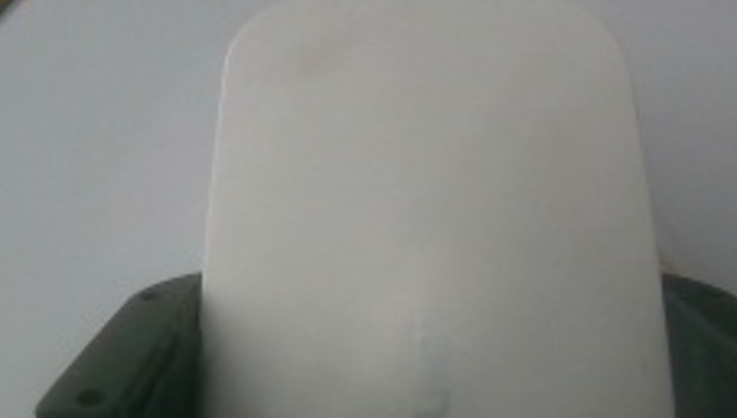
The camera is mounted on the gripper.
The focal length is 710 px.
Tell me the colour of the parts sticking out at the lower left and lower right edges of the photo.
They are a dark greenish grey.
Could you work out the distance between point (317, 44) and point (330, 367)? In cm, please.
4.7 cm
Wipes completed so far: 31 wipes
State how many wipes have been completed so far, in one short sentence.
So far, 31 wipes have been completed.
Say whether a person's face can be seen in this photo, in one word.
No
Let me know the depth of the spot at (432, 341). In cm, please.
8.8 cm
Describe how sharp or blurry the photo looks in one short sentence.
The photo looks soft and somewhat blurry.
